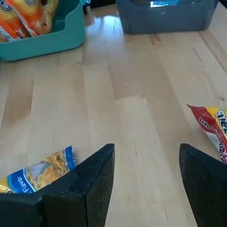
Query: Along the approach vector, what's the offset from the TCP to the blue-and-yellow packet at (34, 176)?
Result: 4.0 in
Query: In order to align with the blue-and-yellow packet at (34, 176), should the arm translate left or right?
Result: Left
